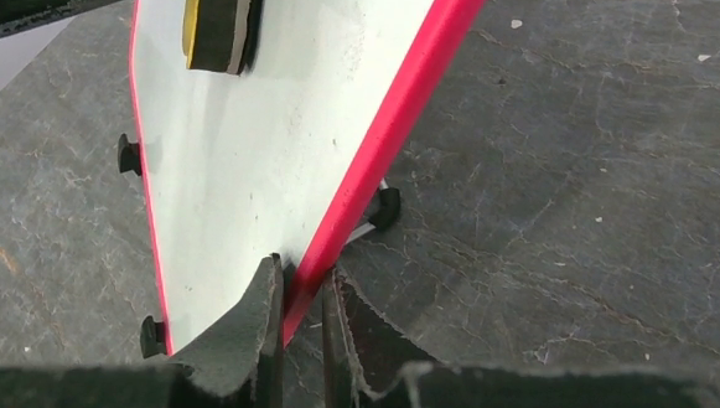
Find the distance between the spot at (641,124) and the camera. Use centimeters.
Approx. 26.8 centimeters.
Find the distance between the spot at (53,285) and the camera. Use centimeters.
Approx. 38.8 centimeters.
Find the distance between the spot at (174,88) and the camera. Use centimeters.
Approx. 28.5 centimeters.
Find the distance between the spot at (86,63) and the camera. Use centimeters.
Approx. 52.8 centimeters.
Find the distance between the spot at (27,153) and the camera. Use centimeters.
Approx. 49.5 centimeters.
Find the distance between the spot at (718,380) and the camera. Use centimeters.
Approx. 21.0 centimeters.
